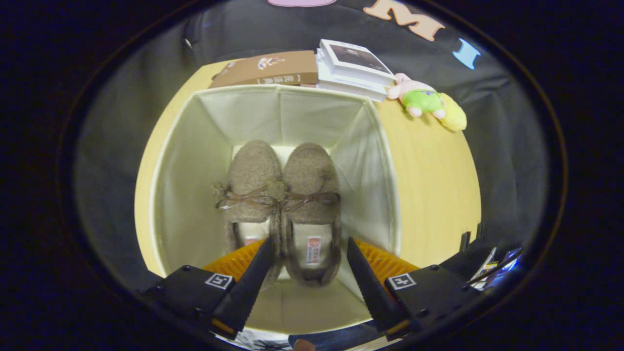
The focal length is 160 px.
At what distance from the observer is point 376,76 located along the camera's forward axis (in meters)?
0.28

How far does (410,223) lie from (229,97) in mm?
407

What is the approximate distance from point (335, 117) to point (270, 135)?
103 millimetres

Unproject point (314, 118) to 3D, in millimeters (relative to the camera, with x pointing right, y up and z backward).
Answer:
(-2, 92, -188)

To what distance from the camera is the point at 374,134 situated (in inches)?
5.71

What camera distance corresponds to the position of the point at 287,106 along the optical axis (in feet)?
0.54

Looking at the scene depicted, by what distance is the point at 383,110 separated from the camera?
0.38 meters

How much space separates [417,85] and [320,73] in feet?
1.05

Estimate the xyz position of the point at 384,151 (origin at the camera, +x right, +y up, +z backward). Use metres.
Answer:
(0.061, 0.031, -0.130)

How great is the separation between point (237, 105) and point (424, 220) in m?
0.43

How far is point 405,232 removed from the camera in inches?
11.33

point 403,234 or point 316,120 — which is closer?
point 316,120

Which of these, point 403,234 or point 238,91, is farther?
point 403,234

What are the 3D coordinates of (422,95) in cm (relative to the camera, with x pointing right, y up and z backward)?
(31.1, 28.6, -31.8)

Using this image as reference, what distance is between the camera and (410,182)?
0.33 m

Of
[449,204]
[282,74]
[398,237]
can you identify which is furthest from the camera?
[449,204]

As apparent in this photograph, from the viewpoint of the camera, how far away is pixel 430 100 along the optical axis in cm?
31.5

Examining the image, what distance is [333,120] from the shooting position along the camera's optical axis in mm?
191

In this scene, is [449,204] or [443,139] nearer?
[449,204]

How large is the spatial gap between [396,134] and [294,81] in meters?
0.29

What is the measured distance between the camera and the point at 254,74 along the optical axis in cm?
26.7

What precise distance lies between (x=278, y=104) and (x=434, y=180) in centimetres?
41.9

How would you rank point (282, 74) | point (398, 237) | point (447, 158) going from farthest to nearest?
point (447, 158) > point (282, 74) > point (398, 237)
